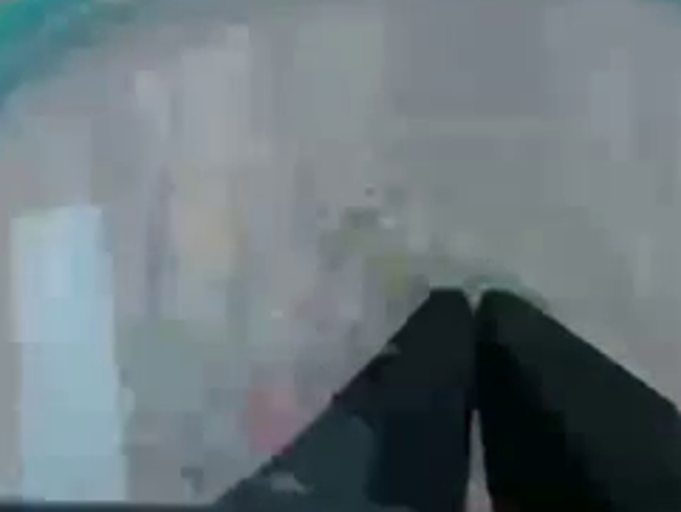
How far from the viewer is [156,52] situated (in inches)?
6.54

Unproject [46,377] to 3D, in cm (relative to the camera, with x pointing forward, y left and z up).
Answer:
(16.6, 5.1, -2.1)

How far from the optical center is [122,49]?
0.166m

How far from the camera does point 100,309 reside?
0.166m

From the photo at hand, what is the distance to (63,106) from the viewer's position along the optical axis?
0.167m

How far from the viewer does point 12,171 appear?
0.551ft

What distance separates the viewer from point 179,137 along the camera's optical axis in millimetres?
166

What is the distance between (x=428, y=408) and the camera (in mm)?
75

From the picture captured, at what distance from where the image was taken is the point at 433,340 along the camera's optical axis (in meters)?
0.090

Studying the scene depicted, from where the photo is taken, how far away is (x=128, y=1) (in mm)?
167
